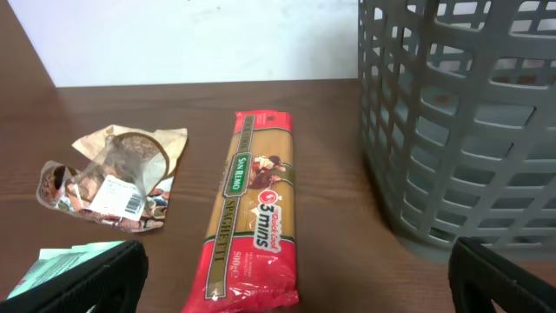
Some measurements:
Horizontal move in the image needed to bring the white label at (118, 200) to the spaghetti packet at (246, 275): right.
Along the image's vertical axis, the white label at (118, 200) is displaced from the spaghetti packet at (246, 275) in this direction: up.
